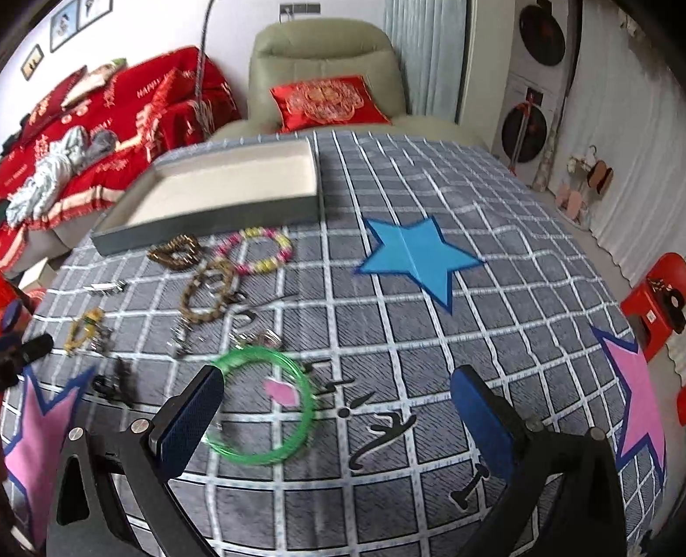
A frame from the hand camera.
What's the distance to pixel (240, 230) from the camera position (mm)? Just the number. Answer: 262
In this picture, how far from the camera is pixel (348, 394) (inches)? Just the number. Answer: 6.1
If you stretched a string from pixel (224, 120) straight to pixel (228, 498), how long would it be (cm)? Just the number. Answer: 154.3
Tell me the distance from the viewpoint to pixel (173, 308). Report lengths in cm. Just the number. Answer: 19.4
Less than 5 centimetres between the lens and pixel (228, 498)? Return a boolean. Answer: False
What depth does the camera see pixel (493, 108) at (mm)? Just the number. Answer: 1018
